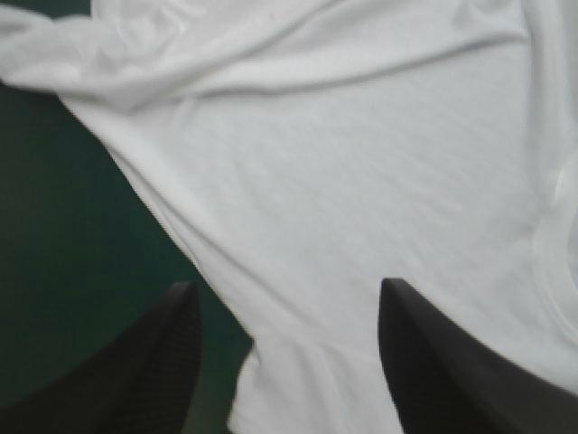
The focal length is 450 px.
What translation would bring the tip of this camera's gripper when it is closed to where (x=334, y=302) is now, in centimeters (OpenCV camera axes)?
(3.5, 4.9, 21.6)

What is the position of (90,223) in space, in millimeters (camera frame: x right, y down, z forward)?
(-154, 23, 355)

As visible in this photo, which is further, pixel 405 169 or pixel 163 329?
pixel 405 169

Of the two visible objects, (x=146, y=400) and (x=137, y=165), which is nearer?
(x=146, y=400)

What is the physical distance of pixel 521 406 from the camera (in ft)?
0.208

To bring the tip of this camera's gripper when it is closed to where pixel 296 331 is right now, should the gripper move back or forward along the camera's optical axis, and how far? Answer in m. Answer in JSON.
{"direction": "forward", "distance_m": 0.214}

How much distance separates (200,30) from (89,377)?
35.3 centimetres

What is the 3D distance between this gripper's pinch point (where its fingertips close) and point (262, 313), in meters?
0.225

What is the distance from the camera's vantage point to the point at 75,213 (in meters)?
0.357

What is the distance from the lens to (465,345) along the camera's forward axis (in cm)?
8.3

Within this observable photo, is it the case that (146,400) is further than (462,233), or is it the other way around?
(462,233)

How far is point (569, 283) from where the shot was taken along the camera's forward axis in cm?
32.9

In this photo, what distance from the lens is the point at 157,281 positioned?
344 mm

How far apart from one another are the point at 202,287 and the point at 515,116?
0.906ft

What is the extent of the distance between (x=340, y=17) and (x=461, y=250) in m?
0.211

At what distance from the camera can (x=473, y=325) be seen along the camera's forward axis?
0.329 m

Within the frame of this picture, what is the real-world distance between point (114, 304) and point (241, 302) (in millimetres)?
97

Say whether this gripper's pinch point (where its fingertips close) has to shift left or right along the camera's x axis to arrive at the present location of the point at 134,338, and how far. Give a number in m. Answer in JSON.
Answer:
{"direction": "left", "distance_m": 0.031}

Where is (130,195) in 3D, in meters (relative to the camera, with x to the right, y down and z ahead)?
(-0.123, 0.001, 0.357)

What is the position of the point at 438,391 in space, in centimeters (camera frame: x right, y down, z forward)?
(2.7, 3.4, 7.9)

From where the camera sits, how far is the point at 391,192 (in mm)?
347

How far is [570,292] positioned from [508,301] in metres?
0.045

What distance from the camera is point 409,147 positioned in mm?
352

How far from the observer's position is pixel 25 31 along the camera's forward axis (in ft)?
1.281

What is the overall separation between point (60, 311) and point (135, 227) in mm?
84
